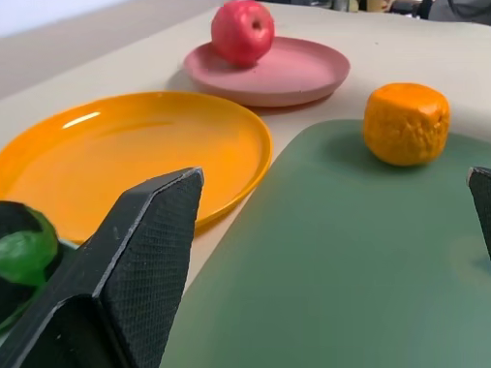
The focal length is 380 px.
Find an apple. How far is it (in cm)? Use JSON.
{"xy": [243, 29], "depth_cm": 43.1}
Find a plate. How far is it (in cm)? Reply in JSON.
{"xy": [282, 78], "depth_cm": 45.1}
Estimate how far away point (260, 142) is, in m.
0.31
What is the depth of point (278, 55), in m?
0.52
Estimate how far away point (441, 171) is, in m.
0.30
